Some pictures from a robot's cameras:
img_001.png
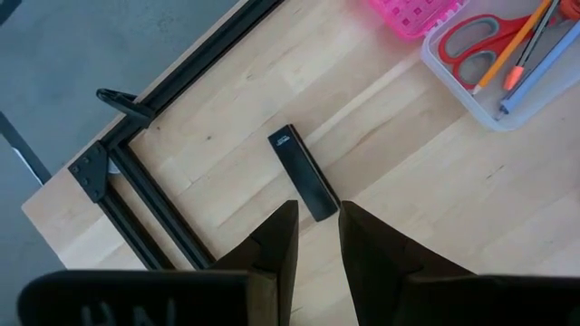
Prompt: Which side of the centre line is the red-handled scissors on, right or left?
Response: right

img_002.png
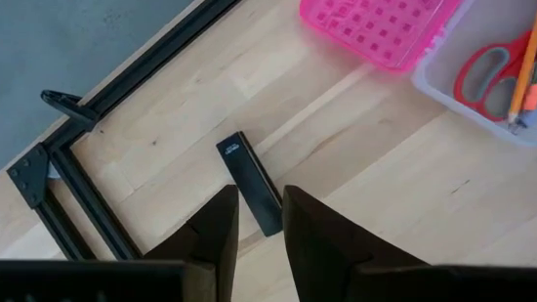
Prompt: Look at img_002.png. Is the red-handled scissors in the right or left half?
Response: right

